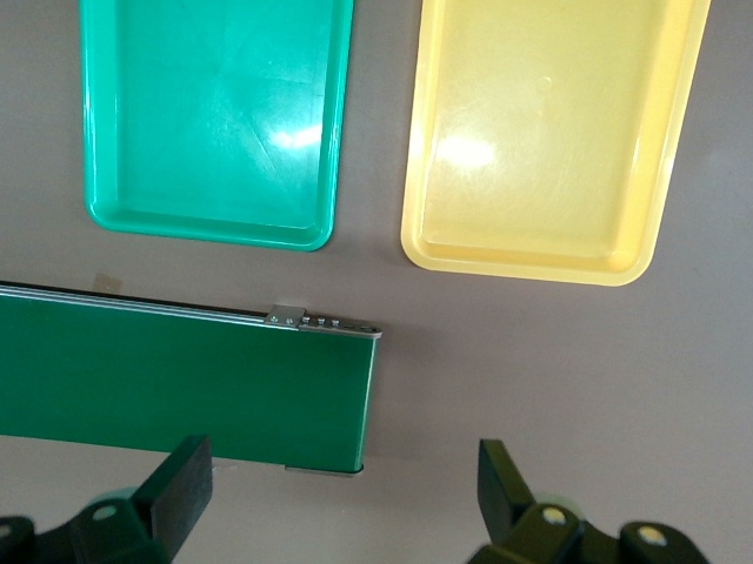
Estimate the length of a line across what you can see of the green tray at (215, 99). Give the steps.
Real size ≈ 25.4 cm
Edge pixels: (84, 125), (340, 125)
Size in the image = 340 - 84 = 256 px
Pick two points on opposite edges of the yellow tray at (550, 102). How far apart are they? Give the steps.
Real size ≈ 26.3 cm
Edge pixels: (411, 120), (676, 144)
Size in the image = sqrt((676 - 411)^2 + (144 - 120)^2) = 266 px
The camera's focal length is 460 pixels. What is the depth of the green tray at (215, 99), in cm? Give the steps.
Distance = focal length * real size / size in the image = 460 * 25.4 / 256 = 45.6 cm
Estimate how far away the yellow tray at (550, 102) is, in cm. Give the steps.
Distance = focal length * real size / size in the image = 460 * 26.3 / 266 = 45.5 cm
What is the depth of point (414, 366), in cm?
52.5
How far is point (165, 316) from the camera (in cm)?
43.7
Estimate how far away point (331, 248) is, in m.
0.50
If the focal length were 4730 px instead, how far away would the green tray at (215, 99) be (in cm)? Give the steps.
Distance = focal length * real size / size in the image = 4730 * 25.4 / 256 = 469.3 cm
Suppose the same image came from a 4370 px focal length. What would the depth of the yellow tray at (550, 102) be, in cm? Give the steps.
Distance = focal length * real size / size in the image = 4370 * 26.3 / 266 = 432.1 cm
